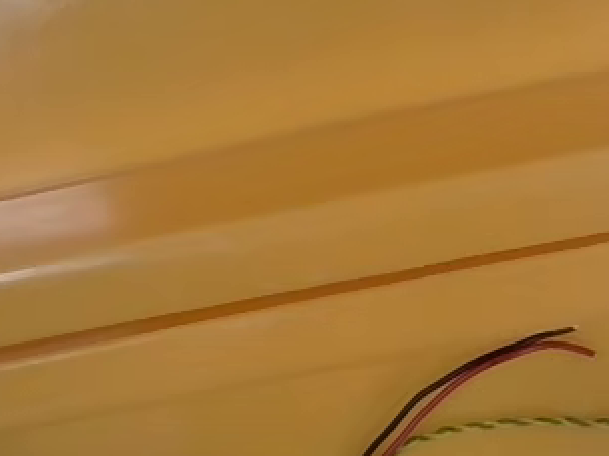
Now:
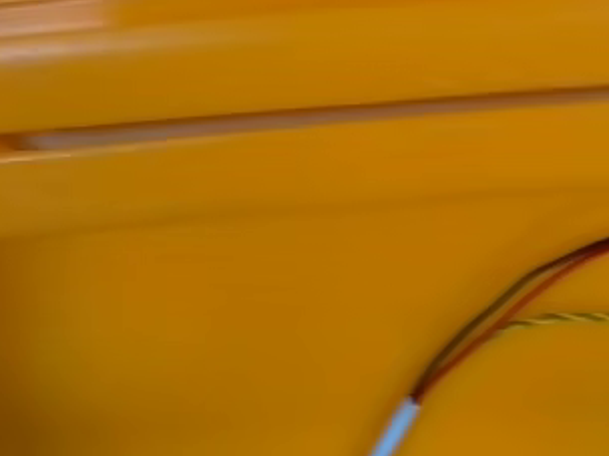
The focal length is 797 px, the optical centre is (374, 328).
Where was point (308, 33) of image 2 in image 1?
[147, 256]
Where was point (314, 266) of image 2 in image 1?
[223, 409]
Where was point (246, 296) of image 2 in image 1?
[165, 443]
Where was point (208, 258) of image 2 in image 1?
[125, 413]
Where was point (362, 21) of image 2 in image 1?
[191, 241]
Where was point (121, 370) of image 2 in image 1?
out of view
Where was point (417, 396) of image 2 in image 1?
out of view
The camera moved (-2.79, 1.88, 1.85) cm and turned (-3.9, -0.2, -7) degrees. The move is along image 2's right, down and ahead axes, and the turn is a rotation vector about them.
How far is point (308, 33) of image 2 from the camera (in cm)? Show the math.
Same point in image 1: (147, 256)
Lens distortion: small
Without the rotation = (147, 256) rotated by (3.9, 0.2, 7) degrees = (162, 174)
Disparity in x = 162 − 308 = -146 px
Pixels from centre = 162 − 374 = -212 px
Depth = (focal length × move right − pixels from centre × move ahead) / disparity = (797 × (-2.79) − (-212) × 1.85) / (-146) = (-2223.63 − (-392.2)) / (-146) = -1831.43 / (-146) = 12.5 cm
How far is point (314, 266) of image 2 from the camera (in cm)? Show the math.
Same point in image 1: (223, 409)
Lens distortion: small
Without the rotation = (223, 409) rotated by (3.9, 0.2, 7) degrees = (221, 336)
Disparity in x = 221 − 314 = -93 px
Pixels from centre = 221 − 374 = -153 px
Depth = (focal length × move right − pixels from centre × move ahead) / disparity = (797 × (-2.79) − (-153) × 1.85) / (-93) = (-2223.63 − (-283.05)) / (-93) = -1940.58 / (-93) = 20.9 cm
